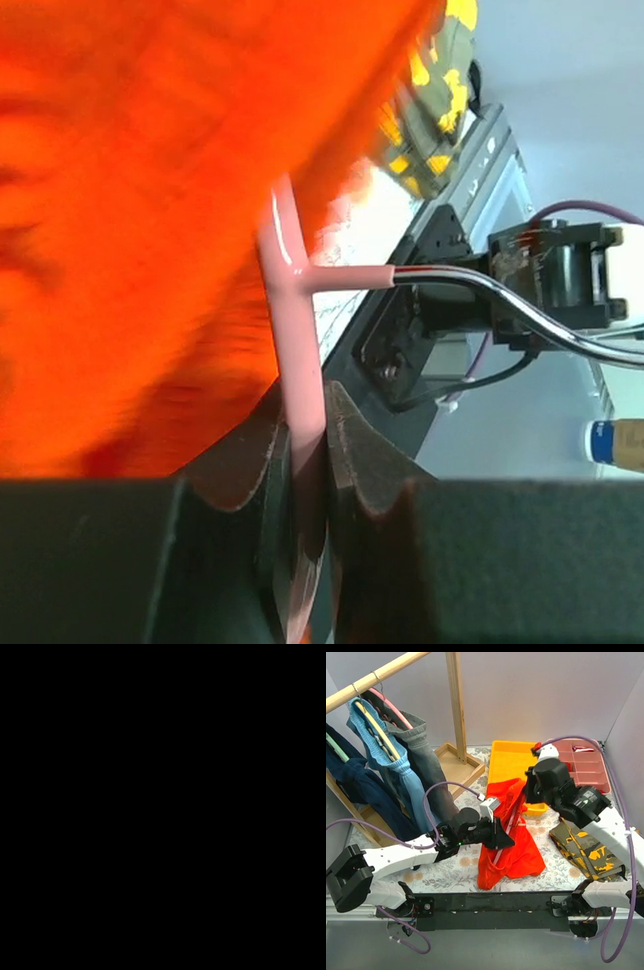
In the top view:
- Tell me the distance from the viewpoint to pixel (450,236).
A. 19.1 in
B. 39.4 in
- A. 19.1 in
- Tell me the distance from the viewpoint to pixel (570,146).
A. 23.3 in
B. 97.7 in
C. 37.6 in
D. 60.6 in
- A. 23.3 in
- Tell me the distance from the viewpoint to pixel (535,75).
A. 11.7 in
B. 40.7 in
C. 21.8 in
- C. 21.8 in
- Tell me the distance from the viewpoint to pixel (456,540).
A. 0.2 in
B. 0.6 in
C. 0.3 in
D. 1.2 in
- D. 1.2 in
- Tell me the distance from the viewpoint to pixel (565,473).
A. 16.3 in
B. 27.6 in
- B. 27.6 in
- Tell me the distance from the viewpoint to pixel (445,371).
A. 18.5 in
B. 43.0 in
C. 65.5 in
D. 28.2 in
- A. 18.5 in
